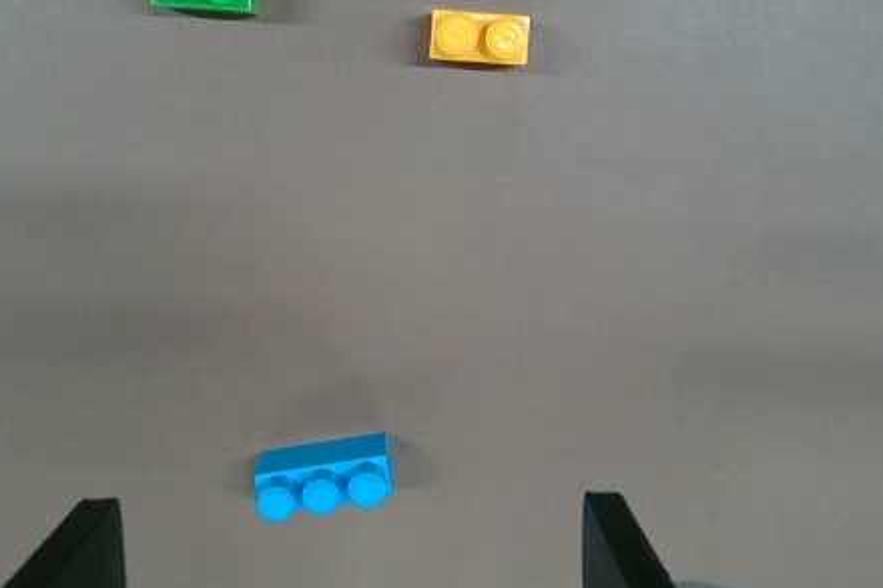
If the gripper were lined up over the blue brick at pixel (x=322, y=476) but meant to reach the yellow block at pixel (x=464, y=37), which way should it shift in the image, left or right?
right

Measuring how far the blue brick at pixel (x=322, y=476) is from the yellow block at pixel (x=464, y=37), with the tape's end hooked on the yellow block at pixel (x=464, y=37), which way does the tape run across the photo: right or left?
left

